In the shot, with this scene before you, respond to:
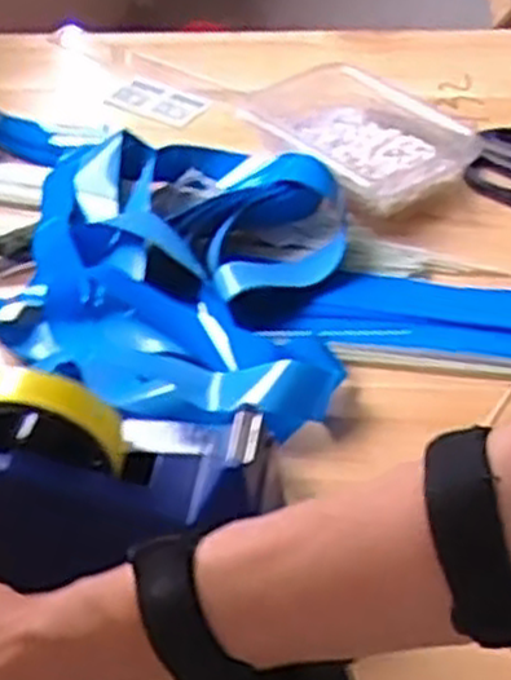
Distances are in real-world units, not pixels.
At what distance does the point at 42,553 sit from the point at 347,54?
2.108ft

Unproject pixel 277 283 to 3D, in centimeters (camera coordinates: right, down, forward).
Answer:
(1.5, -3.8, 66.0)

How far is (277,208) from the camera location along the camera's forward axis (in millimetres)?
700

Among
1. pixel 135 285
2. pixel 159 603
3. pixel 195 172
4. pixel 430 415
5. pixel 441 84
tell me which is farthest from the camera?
pixel 441 84

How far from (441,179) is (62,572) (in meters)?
0.42

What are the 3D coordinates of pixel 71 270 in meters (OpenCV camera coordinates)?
(-0.127, -0.047, 0.679)

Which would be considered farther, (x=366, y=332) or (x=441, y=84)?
(x=441, y=84)

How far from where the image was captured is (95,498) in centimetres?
46.2

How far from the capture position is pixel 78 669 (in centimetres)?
36.0

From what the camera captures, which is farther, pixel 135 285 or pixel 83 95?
pixel 83 95

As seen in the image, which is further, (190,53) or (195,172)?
(190,53)

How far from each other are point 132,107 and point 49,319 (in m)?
0.32

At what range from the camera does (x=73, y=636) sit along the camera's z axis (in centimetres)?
35.1

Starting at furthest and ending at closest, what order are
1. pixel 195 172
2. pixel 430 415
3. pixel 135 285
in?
1. pixel 195 172
2. pixel 135 285
3. pixel 430 415

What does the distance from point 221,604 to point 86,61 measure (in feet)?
2.45

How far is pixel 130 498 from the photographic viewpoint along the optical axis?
18.24 inches

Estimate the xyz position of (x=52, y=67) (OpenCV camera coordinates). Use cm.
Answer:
(-19.9, -26.6, 97.9)

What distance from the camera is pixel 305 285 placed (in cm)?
66.7

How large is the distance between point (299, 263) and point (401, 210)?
0.313ft

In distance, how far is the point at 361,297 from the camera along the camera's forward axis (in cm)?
66.7

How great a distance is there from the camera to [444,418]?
580 mm

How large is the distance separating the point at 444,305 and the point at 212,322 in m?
0.16

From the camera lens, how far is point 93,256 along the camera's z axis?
0.69 meters
